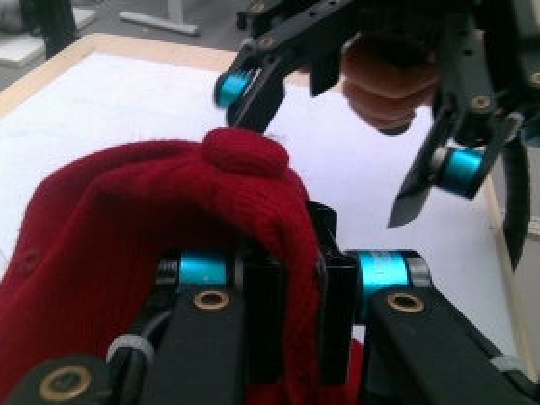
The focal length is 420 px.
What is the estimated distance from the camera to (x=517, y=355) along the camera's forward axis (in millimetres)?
284

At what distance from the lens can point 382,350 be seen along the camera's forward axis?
0.227ft

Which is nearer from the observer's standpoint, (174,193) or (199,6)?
(174,193)

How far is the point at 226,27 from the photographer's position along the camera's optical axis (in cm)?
254.0

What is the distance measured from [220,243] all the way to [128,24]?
8.939 feet

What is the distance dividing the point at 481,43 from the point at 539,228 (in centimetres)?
159.6

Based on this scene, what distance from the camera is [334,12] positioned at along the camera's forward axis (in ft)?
0.587

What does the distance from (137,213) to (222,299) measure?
0.033 meters

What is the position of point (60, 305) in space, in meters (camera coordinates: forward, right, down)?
(0.095, -0.050, 0.024)

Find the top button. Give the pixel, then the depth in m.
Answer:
(247, 151), 0.091 m

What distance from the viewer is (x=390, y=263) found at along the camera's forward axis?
86 millimetres

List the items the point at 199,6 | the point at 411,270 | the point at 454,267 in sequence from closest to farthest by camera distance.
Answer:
1. the point at 411,270
2. the point at 454,267
3. the point at 199,6

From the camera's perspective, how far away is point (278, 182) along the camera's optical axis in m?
0.093

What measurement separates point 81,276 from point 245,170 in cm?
4.6

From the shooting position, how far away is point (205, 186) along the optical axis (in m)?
0.088

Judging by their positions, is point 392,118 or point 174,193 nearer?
point 174,193

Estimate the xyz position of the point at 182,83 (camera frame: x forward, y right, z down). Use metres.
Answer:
(0.525, -0.111, -0.149)

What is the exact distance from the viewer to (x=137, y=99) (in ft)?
1.610
